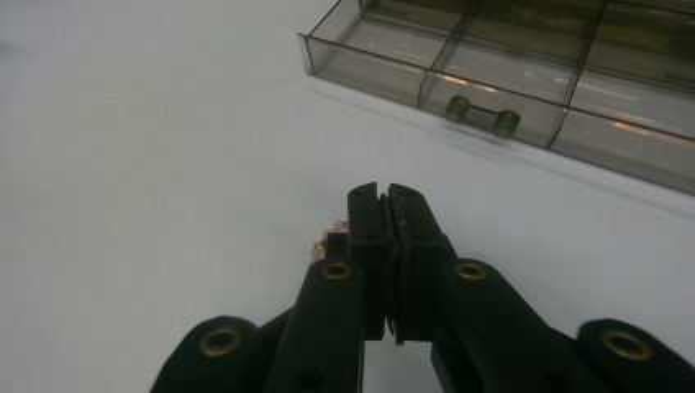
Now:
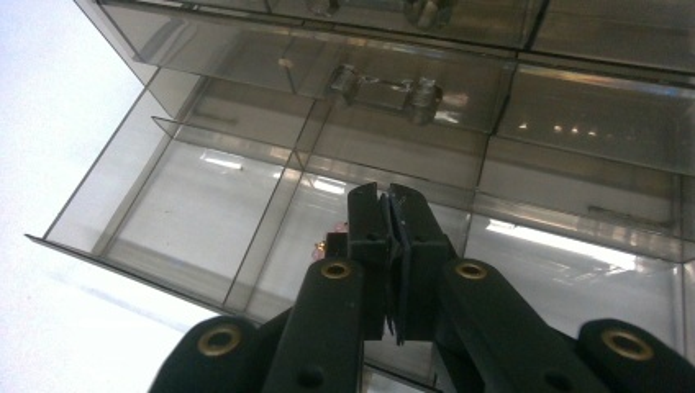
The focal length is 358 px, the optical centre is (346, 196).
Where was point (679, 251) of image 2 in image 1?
out of view
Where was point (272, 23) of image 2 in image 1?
out of view
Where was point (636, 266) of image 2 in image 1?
out of view
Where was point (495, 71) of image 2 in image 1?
out of view
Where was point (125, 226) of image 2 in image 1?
[331, 60]
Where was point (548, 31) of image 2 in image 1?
out of view
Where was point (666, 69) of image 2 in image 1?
out of view
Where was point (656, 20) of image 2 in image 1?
out of view
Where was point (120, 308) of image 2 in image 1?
[332, 99]
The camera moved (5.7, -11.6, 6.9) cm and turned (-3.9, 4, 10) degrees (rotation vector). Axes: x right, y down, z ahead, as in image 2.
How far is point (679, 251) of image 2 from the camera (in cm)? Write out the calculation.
In image 1: out of view, so can't triangulate
Depth ~ 12.6 cm
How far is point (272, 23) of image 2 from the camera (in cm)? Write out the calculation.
In image 1: out of view, so can't triangulate
Depth ~ 10.8 cm
